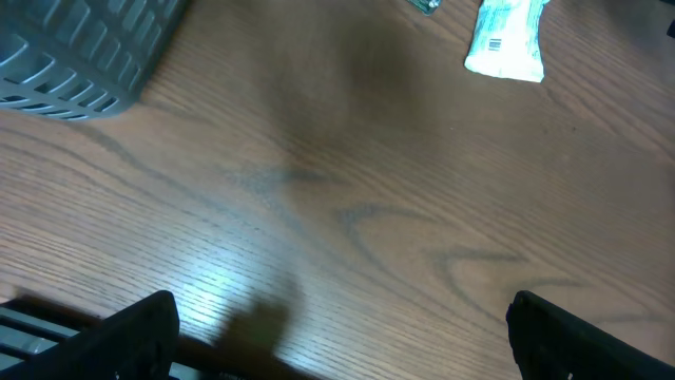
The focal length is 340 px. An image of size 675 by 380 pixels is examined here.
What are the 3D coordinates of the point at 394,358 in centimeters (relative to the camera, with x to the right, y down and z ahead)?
(5.7, 17.1, 34.8)

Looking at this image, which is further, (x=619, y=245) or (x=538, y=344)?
(x=619, y=245)

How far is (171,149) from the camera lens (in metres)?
0.312

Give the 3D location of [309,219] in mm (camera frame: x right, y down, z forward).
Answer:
(-29, 27, 336)

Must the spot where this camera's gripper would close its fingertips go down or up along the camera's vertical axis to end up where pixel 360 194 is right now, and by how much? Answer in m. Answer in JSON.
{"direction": "up", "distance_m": 0.030}

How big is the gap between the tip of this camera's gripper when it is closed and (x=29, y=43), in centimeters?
18.2

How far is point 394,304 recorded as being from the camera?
0.350 meters

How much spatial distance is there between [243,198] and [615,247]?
43.8cm

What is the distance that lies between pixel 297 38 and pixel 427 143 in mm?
171

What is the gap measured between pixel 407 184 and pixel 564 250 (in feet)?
0.686

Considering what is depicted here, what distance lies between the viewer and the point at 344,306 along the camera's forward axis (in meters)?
0.340

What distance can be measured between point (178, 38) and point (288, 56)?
10.2 centimetres

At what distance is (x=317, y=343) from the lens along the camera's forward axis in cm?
33.3

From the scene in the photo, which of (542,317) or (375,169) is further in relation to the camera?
(375,169)

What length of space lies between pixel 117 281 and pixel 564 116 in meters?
0.503

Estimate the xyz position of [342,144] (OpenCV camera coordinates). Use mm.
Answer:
(3, -47, 346)

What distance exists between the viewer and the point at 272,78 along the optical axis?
1.094 feet

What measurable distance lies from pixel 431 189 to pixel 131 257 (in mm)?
296

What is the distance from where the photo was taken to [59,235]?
0.955 ft

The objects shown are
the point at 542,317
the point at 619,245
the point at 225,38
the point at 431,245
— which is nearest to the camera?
the point at 542,317

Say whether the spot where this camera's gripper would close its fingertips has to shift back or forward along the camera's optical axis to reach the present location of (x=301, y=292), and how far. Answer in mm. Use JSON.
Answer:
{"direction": "forward", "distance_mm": 236}

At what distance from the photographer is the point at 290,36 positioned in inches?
13.34

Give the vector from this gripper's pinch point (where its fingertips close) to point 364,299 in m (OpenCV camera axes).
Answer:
(0.026, 0.075, 0.249)

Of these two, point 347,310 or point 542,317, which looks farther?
point 347,310

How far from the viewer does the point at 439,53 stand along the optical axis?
37.2 cm

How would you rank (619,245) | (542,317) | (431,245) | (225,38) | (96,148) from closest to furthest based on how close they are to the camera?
1. (542,317)
2. (96,148)
3. (225,38)
4. (431,245)
5. (619,245)

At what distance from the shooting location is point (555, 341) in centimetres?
7.5
